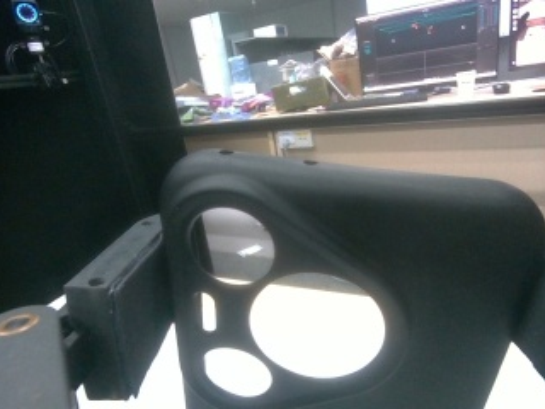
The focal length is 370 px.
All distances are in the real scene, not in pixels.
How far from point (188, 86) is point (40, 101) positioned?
38.41 inches

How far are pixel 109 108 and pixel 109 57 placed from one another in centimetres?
19.0

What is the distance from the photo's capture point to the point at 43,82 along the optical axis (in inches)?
50.69

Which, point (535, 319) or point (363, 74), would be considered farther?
point (363, 74)

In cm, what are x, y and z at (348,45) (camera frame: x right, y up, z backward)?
(36.7, 76.8, -176.2)

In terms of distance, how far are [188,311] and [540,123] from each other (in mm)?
1557

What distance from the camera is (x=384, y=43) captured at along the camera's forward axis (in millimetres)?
1672

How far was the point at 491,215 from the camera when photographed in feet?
0.226

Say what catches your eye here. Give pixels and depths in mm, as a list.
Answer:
- black phone case (447,256): 72 mm

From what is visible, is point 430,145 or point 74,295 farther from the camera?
point 430,145

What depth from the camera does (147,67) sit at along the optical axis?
1412 millimetres

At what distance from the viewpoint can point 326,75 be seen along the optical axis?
177.9 centimetres

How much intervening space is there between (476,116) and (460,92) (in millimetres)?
222

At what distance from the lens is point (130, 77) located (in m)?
1.438

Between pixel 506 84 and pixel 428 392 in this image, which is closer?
pixel 428 392

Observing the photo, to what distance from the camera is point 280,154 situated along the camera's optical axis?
1.764 meters

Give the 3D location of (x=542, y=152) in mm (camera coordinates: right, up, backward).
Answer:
(1000, 193, -1300)

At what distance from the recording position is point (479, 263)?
0.071 meters
